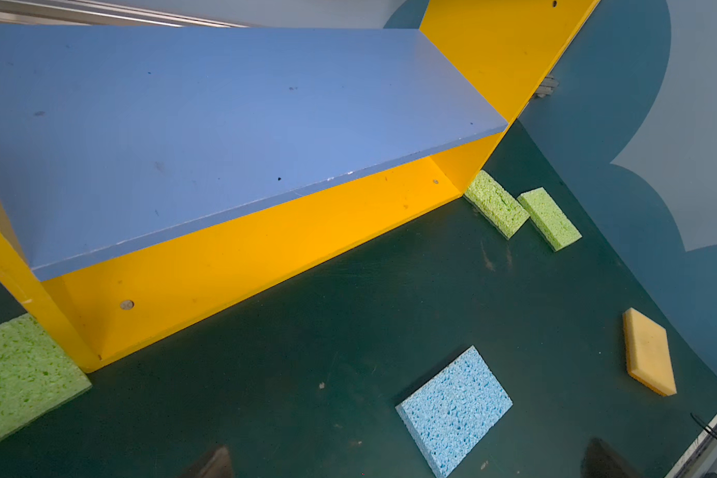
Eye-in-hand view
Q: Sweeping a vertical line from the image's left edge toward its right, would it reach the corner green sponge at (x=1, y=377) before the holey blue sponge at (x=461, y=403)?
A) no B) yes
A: B)
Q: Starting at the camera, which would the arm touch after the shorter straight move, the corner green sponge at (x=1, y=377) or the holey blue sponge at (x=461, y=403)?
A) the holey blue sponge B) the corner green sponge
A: B)
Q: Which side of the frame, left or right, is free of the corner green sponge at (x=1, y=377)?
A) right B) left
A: A)
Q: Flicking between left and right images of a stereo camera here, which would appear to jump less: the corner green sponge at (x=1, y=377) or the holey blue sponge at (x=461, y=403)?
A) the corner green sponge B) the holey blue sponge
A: B)
